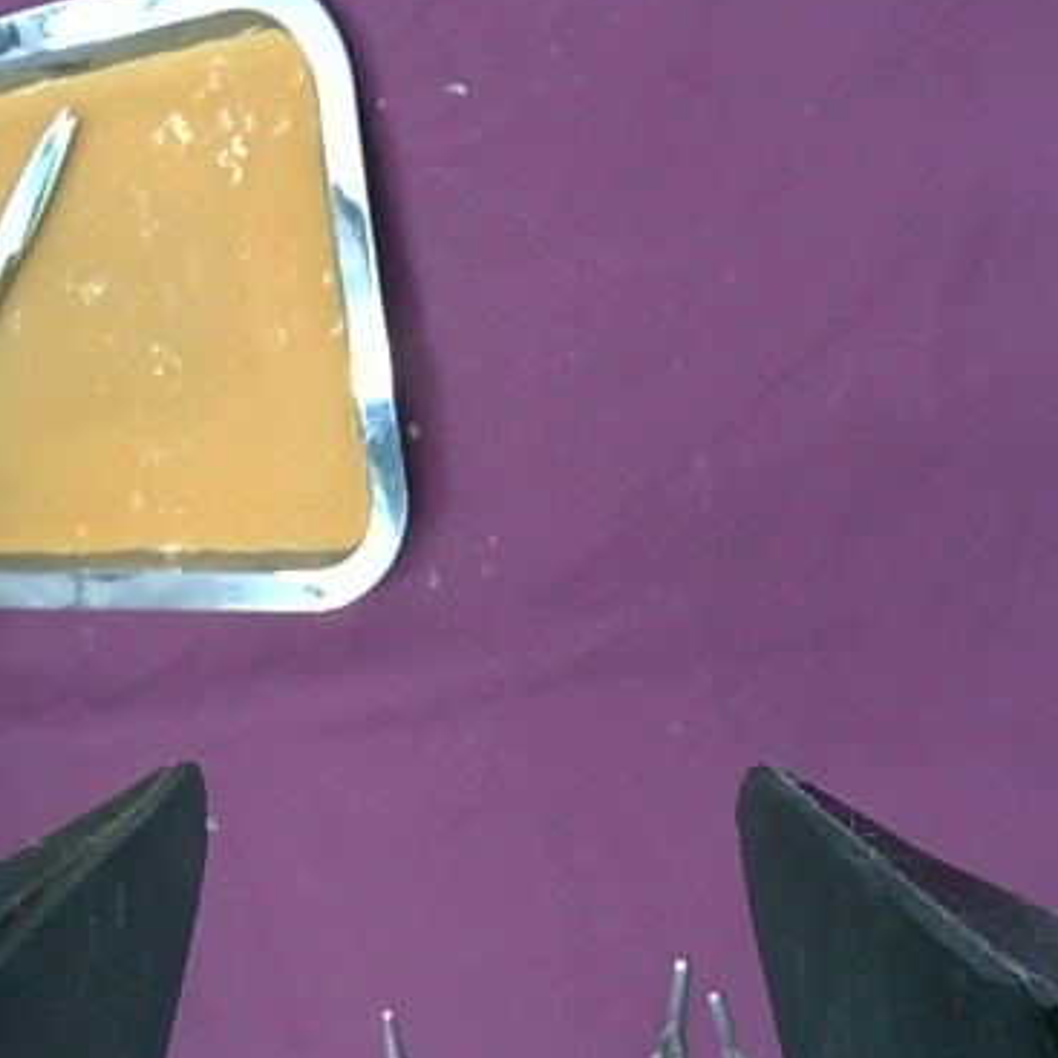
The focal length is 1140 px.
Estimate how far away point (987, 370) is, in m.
0.282
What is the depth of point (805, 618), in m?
0.319
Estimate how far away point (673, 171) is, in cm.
29.5
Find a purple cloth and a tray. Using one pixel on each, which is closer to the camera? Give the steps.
Purple cloth: pixel (762, 255), depth: about 29.4 cm
Tray: pixel (174, 10), depth: about 32.4 cm
Compare the depths: 29.4 < 32.4
Closer: purple cloth
